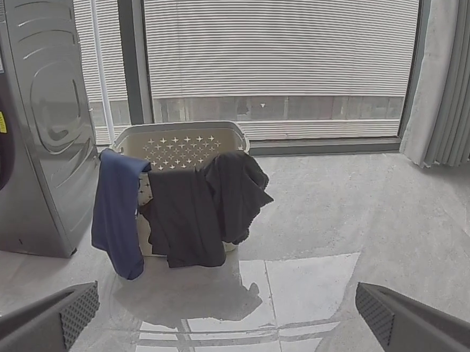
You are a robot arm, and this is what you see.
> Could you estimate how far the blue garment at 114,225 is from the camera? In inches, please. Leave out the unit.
25.6
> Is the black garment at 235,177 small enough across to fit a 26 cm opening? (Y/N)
Y
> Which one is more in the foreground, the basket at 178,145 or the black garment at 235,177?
black garment
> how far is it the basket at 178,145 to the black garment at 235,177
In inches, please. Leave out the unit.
12.5
